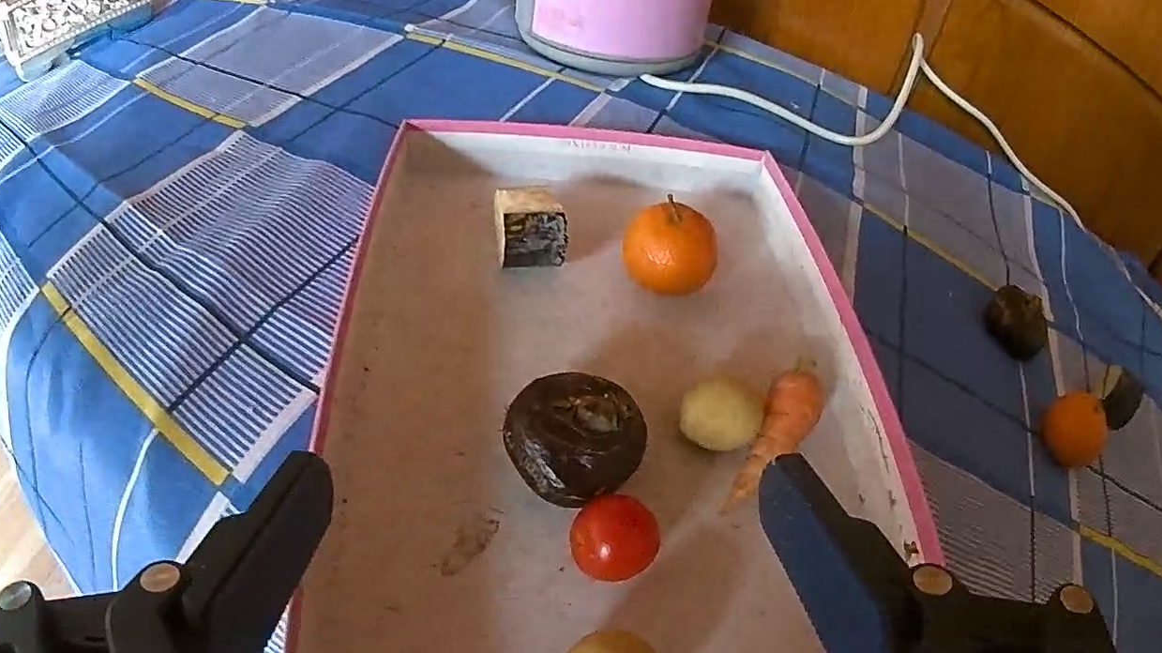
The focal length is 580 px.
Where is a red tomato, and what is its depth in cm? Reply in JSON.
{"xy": [613, 535], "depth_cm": 14.5}
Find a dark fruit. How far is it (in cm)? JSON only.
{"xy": [572, 433], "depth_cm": 16.5}
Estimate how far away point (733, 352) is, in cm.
22.2
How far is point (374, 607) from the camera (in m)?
0.144
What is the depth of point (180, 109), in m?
0.326
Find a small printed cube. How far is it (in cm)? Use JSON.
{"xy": [530, 218], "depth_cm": 22.0}
